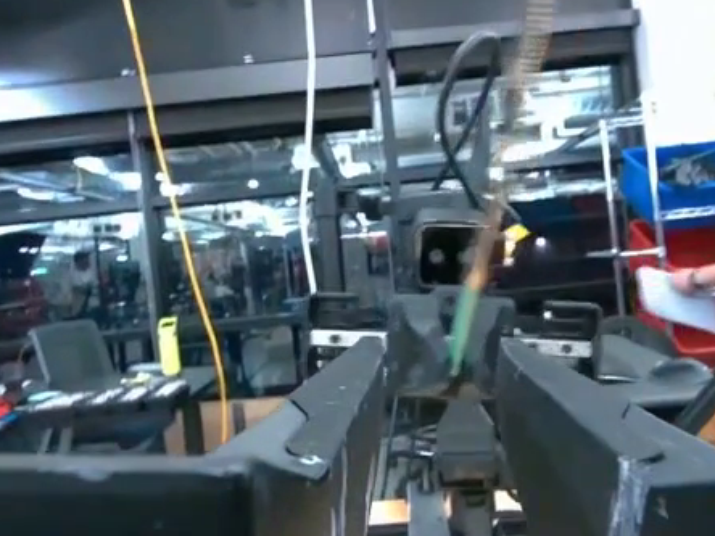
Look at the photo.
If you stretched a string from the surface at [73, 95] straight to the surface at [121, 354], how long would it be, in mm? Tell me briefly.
A string stretched from the surface at [73, 95] to the surface at [121, 354] would measure 1652mm.
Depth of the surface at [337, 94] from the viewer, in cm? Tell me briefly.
From where the picture was taken, the surface at [337, 94] is about 322.9cm away.
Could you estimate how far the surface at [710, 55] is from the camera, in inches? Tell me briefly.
The surface at [710, 55] has a depth from the camera of 102.0in.
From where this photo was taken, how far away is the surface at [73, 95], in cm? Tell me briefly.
The camera is separated from the surface at [73, 95] by 323.5cm.
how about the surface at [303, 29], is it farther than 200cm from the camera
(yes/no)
Yes
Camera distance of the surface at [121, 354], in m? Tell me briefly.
In camera coordinates, the surface at [121, 354] has a depth of 3.459m.
